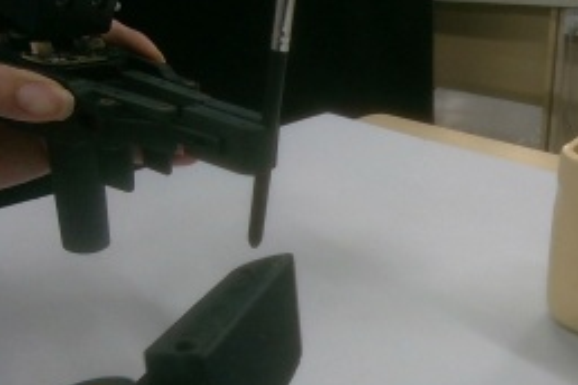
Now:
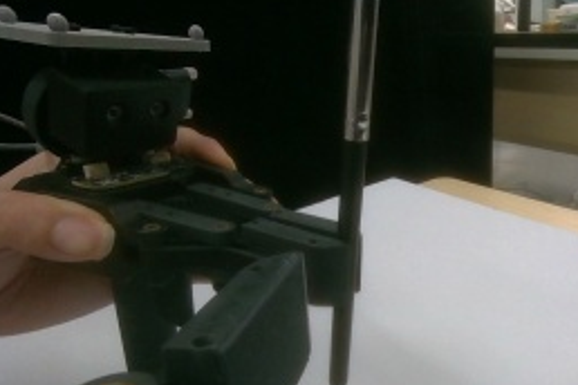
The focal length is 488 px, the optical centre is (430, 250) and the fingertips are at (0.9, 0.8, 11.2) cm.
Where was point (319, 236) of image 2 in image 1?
[246, 121]
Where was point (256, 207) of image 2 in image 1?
[189, 95]
